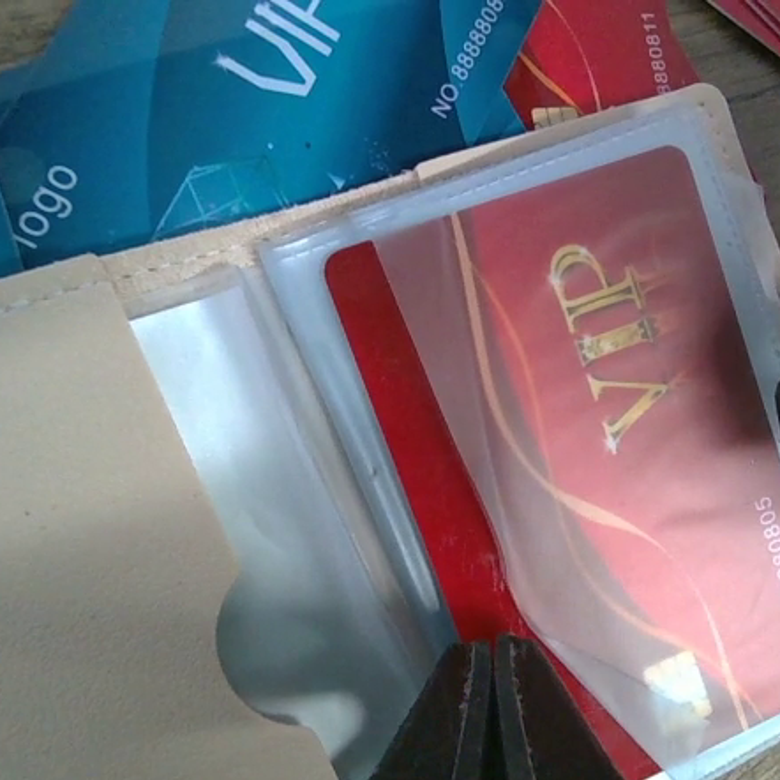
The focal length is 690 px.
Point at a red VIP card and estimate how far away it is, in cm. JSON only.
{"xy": [565, 307], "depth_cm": 9.6}
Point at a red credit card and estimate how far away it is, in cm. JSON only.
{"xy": [590, 57], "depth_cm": 11.5}
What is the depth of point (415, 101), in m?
0.103
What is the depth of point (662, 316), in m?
0.100
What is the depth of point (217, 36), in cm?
9.4
